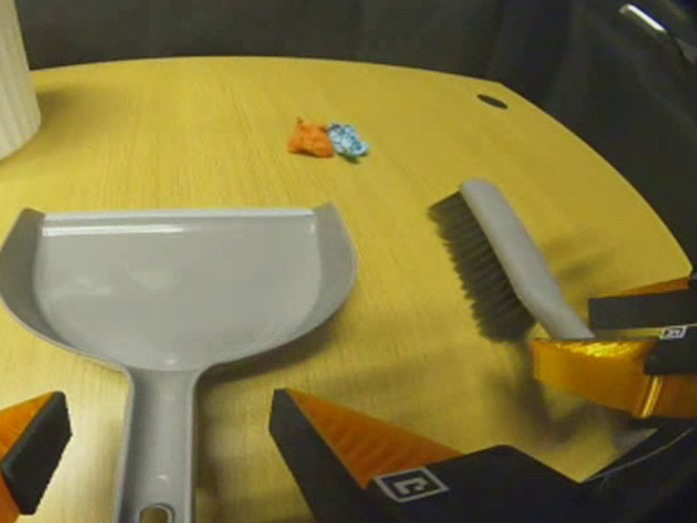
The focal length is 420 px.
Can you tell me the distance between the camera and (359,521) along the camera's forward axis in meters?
0.07

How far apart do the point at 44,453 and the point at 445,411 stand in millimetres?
161

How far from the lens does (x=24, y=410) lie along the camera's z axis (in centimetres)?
8.6

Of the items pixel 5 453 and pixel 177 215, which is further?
pixel 177 215

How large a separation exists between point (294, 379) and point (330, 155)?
0.20 m

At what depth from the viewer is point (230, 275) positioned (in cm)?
19.6

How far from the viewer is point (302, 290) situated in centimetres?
20.1

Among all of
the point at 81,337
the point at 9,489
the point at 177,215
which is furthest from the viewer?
the point at 177,215

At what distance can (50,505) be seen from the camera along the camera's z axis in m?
0.10

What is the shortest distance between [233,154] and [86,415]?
0.22 m

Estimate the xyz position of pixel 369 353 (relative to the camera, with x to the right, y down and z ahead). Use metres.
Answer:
(0.012, 0.047, 0.189)

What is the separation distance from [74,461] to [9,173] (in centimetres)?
23.8

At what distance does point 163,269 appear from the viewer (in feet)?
0.61

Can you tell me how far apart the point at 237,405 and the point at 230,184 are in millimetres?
162

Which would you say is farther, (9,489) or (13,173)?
(13,173)

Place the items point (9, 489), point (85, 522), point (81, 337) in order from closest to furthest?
point (9, 489) < point (85, 522) < point (81, 337)

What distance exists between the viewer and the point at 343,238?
0.20 meters

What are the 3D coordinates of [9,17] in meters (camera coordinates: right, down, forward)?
(-0.206, -0.201, 0.163)

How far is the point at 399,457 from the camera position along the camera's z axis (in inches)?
3.83

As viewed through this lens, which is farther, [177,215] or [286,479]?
[177,215]

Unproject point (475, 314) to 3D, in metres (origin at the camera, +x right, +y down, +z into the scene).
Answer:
(0.074, 0.032, 0.224)

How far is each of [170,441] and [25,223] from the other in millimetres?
147

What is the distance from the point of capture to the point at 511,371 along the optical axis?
0.666 ft
